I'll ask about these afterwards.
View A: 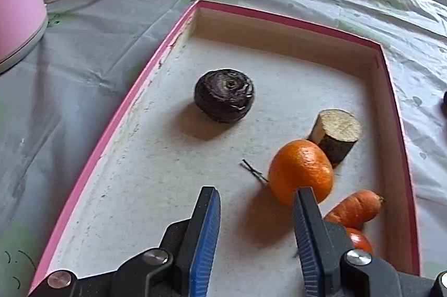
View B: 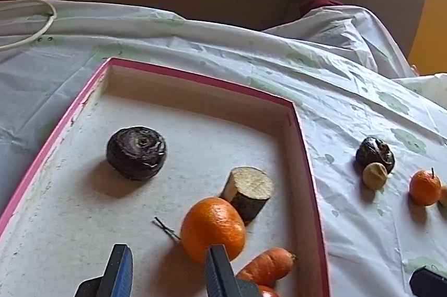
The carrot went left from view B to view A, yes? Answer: No
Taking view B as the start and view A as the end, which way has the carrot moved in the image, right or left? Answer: Right
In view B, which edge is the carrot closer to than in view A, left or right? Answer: Left
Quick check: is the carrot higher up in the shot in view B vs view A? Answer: No
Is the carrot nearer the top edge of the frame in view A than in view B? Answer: Yes
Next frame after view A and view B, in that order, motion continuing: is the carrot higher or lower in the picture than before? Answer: Lower
